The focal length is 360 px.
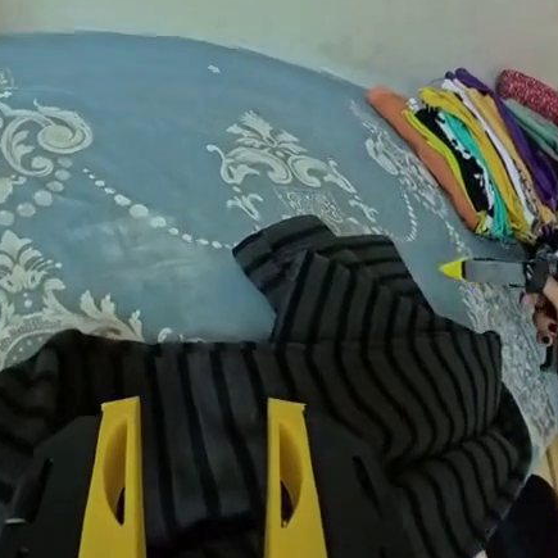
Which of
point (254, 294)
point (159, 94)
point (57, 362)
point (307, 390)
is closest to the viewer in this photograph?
point (57, 362)

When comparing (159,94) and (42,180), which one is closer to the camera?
(42,180)

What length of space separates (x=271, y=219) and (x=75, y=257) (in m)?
0.27

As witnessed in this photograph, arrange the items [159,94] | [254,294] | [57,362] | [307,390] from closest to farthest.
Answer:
[57,362], [307,390], [254,294], [159,94]

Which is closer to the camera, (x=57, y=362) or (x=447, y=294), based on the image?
(x=57, y=362)

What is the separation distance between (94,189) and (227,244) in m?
0.18

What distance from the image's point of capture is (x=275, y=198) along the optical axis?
0.56 meters

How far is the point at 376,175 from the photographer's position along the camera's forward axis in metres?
0.80

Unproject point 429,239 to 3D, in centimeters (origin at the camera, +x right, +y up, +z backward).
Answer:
(31.8, 10.0, -77.4)

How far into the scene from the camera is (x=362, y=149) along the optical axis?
84.2cm

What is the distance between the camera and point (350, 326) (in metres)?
0.39

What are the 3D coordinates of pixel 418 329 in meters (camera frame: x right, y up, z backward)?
(0.167, -0.049, -0.422)

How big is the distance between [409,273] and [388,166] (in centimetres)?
37.2

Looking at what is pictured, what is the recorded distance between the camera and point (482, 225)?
92.5 centimetres

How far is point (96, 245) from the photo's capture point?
367mm

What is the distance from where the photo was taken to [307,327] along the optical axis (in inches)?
15.08

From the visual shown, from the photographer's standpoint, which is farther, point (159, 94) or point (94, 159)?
point (159, 94)

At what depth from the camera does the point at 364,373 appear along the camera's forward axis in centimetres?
35.0

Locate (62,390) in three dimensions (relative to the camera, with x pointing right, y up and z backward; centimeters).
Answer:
(-15.9, -7.3, -22.5)

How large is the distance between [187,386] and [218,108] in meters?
0.53

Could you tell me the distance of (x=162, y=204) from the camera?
0.44 metres

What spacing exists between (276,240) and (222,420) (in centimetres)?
25.4

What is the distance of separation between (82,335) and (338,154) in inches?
25.00
